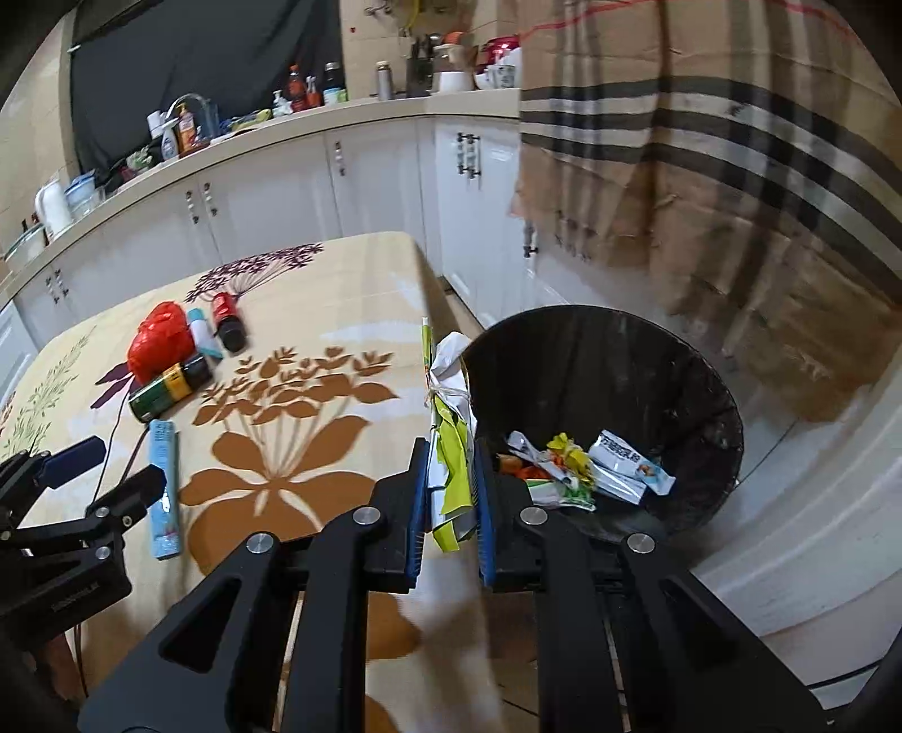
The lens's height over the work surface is 14.0cm.
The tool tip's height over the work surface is 2.4cm.
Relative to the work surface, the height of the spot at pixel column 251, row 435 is 0.0cm.
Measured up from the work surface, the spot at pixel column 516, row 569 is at 6.5cm.
